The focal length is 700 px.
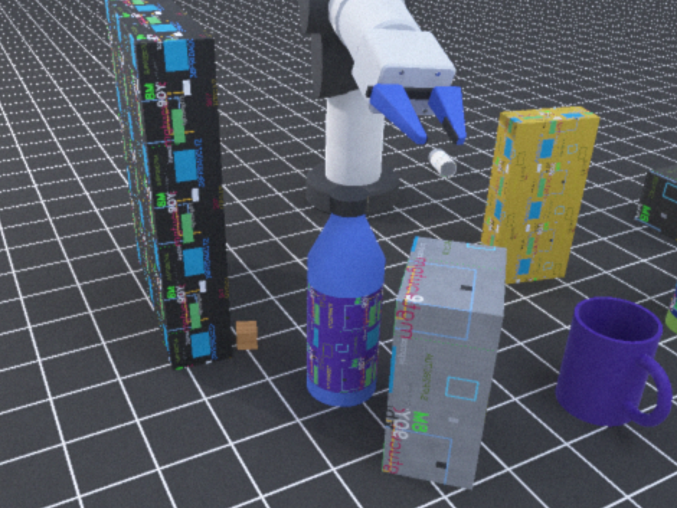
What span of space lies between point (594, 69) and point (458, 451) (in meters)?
1.299

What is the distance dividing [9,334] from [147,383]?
0.545 feet

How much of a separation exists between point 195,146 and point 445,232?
16.81 inches

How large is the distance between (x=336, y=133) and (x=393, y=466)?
47.9 cm

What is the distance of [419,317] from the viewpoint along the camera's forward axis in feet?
1.505

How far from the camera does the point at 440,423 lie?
49.7 cm

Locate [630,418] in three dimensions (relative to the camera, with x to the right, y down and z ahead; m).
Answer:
(0.232, 0.131, 0.570)

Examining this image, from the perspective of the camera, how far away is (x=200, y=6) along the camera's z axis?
2187 millimetres

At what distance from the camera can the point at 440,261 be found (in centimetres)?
50.2

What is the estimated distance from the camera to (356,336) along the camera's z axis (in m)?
0.560

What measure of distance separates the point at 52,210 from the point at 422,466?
623mm

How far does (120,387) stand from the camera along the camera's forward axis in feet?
1.983

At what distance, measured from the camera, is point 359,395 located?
593 mm

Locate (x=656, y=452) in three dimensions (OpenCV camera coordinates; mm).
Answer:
(249, 156, 563)

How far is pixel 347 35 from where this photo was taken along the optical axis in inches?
26.42

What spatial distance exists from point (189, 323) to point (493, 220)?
340 mm

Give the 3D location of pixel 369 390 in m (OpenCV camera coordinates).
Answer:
(0.026, 0.117, 0.600)

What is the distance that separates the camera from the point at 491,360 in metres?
0.462
